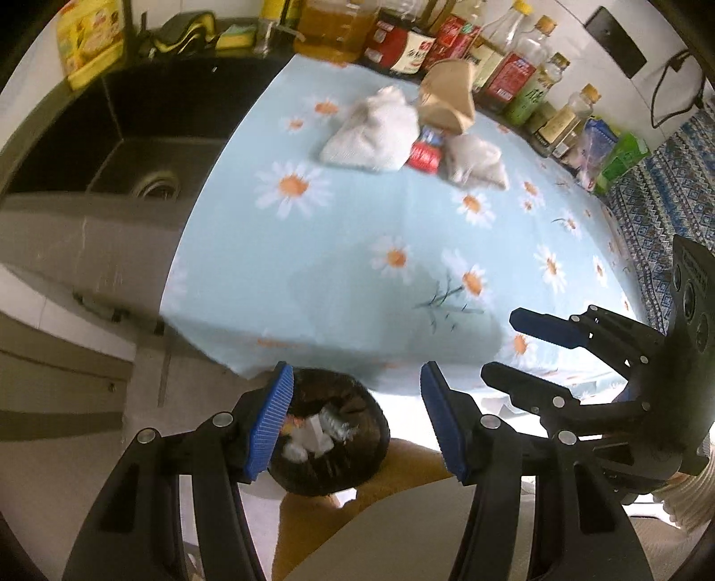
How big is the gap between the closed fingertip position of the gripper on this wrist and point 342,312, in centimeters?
6.4

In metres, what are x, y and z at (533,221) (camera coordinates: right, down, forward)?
(0.230, -0.103, 0.302)

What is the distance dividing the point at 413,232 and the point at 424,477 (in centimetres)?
39.5

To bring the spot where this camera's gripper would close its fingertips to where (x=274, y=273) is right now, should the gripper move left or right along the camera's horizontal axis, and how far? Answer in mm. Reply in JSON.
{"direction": "left", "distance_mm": 58}

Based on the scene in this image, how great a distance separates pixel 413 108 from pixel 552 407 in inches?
10.52

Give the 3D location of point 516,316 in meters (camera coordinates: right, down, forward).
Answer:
(0.110, 0.012, 0.170)

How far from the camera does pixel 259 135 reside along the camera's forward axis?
0.719 feet

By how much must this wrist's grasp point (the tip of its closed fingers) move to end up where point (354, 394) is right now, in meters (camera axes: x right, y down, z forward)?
(-0.009, 0.160, 0.408)

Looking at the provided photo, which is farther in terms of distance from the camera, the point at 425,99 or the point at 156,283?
the point at 425,99

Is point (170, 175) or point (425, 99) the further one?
point (170, 175)

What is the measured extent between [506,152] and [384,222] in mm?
299

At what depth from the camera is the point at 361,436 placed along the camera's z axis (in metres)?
0.53

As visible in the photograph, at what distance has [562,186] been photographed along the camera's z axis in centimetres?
39.0

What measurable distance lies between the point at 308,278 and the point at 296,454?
0.45 m

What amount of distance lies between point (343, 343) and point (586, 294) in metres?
0.35

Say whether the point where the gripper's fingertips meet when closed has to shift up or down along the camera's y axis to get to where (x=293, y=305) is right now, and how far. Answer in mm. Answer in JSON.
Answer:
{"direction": "up", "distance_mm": 31}

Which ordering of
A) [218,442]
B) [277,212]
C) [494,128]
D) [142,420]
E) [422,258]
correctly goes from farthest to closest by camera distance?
1. [142,420]
2. [494,128]
3. [422,258]
4. [277,212]
5. [218,442]

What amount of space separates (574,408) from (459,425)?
0.08 m

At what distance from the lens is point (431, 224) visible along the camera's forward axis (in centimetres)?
23.8

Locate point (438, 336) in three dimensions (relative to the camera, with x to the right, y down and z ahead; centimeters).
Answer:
(6.0, 2.8, 20.3)

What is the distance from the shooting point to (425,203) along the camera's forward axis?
24.6cm

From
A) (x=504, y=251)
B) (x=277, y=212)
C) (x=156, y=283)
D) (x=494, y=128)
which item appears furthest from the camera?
(x=494, y=128)

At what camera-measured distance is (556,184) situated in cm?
37.9

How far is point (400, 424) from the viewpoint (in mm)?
1029

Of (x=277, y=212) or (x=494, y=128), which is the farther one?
(x=494, y=128)

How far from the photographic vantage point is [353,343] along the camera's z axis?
18.3 cm

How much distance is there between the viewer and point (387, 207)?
23.0cm
